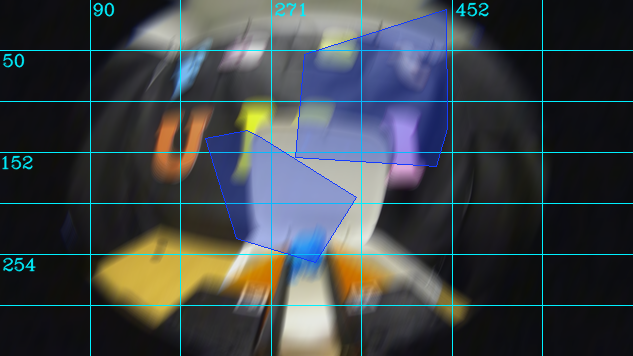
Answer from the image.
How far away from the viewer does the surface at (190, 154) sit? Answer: It's 19.4 inches away.
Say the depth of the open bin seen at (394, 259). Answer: Estimated at 6.4 inches.
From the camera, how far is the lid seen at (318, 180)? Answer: I'd estimate 8.2 inches.
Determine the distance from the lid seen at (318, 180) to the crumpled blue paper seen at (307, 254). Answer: Around 4.2 inches, point to point.
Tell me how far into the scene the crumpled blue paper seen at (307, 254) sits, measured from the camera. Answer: 5.2 inches.
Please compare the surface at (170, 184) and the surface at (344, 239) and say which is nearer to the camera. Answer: The closer one is the surface at (344, 239).
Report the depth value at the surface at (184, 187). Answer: 19.2 inches, roughly.
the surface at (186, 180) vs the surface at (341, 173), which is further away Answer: The surface at (186, 180) is farther.
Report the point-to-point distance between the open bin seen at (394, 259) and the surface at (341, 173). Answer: 5.6 inches
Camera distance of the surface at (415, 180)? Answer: The camera is 21.7 inches from the surface at (415, 180).
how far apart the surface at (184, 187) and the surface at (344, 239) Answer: Just about 23.8 inches.
